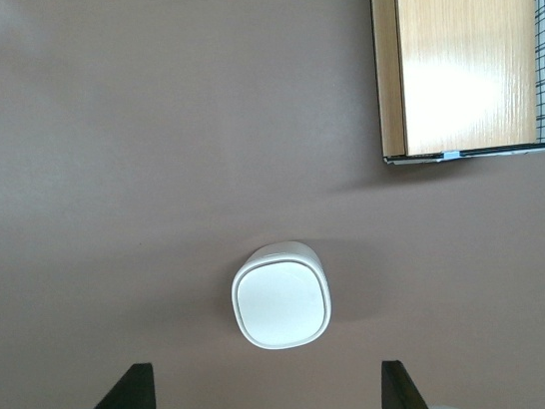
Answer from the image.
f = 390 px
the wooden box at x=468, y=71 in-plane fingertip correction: 21.4 centimeters to the right / 19.8 centimeters up
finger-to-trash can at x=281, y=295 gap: 37.5 centimeters
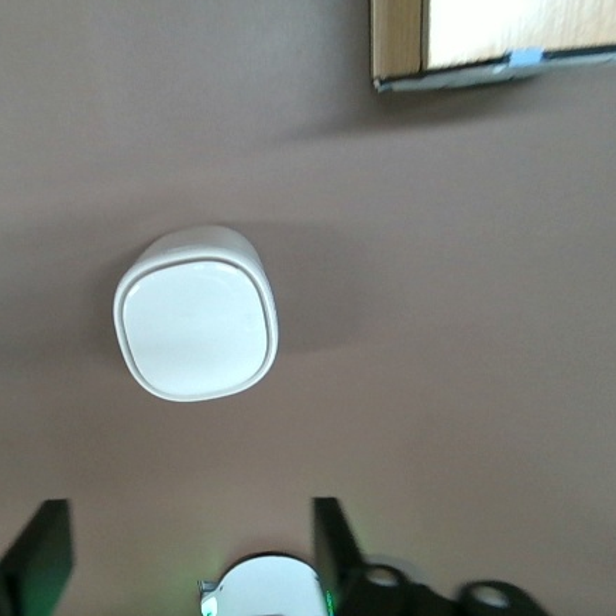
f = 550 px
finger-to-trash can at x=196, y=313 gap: 29.9 centimeters
